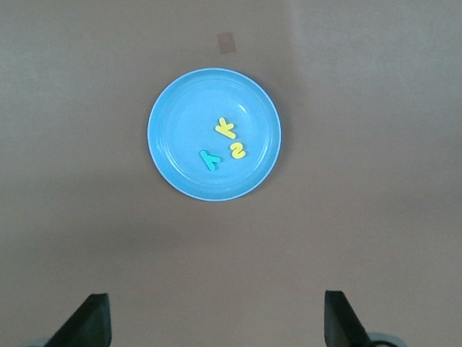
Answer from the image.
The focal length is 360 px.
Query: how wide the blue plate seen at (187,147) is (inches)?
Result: 7.8 in
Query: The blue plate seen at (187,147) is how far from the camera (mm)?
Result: 559 mm
